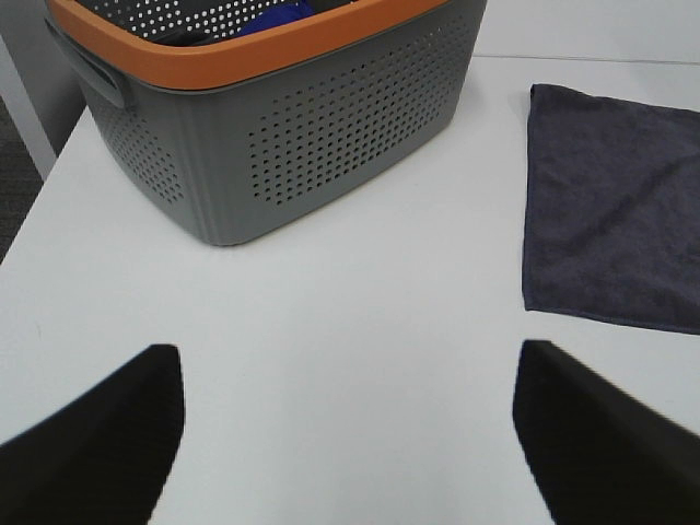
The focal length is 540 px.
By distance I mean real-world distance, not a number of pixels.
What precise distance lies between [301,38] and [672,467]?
0.328 metres

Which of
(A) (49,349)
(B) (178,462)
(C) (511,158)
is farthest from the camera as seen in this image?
(C) (511,158)

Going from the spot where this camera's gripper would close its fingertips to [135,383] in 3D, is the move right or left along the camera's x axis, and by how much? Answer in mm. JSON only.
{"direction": "left", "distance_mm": 38}

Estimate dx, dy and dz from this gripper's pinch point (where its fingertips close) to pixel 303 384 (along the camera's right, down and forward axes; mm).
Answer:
(-32, 73, 269)

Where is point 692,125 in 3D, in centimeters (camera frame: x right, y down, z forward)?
(39.7, -13.1, 62.7)

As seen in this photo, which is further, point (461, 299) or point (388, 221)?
point (388, 221)

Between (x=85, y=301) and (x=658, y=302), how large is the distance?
46.4 cm

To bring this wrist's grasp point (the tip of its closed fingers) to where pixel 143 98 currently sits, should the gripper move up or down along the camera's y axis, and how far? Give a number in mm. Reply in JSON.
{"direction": "up", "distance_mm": 126}

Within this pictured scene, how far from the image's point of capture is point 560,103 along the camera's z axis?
637mm

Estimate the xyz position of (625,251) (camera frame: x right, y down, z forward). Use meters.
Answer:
(0.249, 0.011, 0.488)

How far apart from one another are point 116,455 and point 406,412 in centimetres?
31.3

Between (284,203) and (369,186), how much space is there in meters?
0.105

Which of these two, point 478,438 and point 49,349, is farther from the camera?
point 49,349

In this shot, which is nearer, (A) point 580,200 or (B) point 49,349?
(B) point 49,349

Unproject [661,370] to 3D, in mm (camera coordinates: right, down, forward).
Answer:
(237, 100, 412)

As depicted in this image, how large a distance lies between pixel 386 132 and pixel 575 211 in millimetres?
197

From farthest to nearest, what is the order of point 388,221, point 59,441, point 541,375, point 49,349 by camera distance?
point 388,221 → point 49,349 → point 541,375 → point 59,441

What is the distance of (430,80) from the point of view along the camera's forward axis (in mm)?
504

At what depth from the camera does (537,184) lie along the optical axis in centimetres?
54.7

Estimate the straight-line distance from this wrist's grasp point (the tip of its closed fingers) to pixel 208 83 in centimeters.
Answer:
25.8

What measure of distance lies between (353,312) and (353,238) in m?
0.079

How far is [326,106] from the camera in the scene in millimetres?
415

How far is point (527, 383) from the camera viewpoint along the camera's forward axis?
11.4 cm

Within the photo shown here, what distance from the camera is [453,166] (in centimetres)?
56.1

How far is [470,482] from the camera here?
1.148ft

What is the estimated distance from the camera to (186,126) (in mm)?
360

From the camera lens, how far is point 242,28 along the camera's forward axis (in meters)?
0.609
